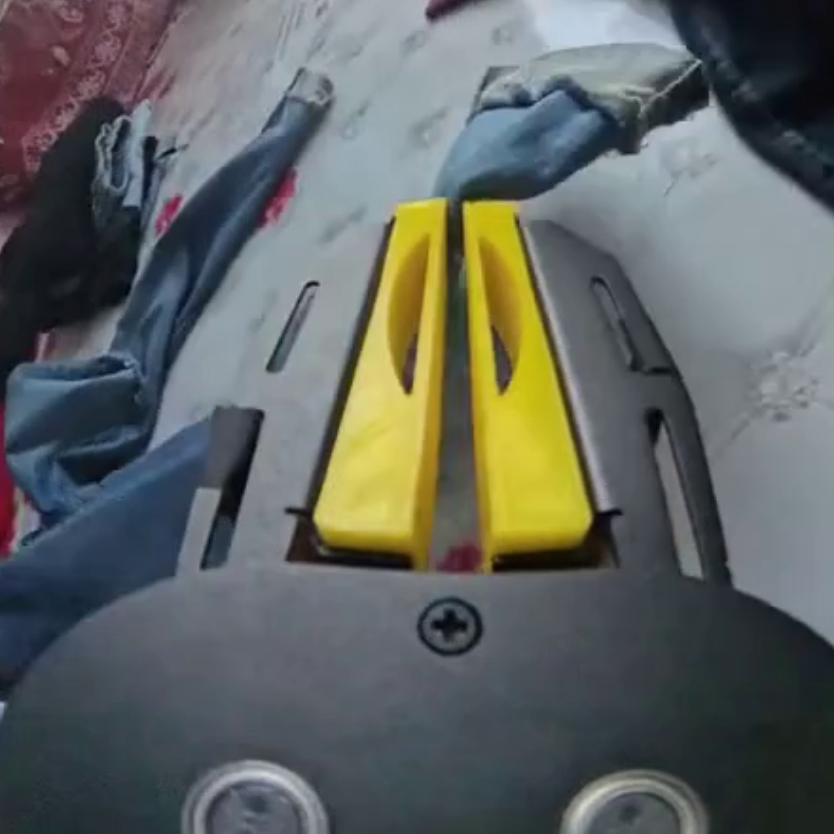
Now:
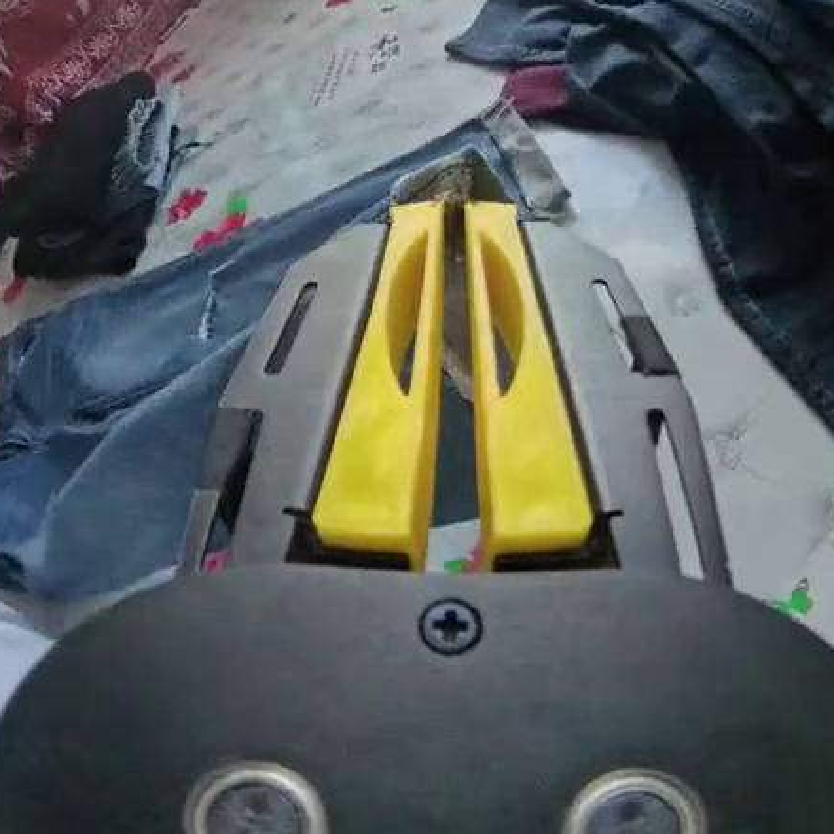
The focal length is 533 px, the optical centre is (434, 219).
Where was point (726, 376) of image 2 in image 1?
[776, 258]
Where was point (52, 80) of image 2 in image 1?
[47, 135]
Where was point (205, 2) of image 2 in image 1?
[183, 13]
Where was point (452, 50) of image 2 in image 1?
out of view
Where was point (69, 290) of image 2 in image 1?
[88, 331]
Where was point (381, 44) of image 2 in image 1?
out of view
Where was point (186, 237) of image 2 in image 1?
hidden
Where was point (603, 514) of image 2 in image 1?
on the gripper
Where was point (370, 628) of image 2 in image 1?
on the gripper
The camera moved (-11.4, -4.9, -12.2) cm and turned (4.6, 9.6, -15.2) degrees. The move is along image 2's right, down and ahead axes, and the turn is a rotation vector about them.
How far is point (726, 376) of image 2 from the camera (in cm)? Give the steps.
Same point in image 1: (776, 258)
Lens distortion: too large to triangulate
Estimated depth ≈ 36.5 cm
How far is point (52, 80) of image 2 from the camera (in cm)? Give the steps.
Same point in image 1: (47, 135)
Lens distortion: too large to triangulate
Estimated depth ≈ 108.0 cm
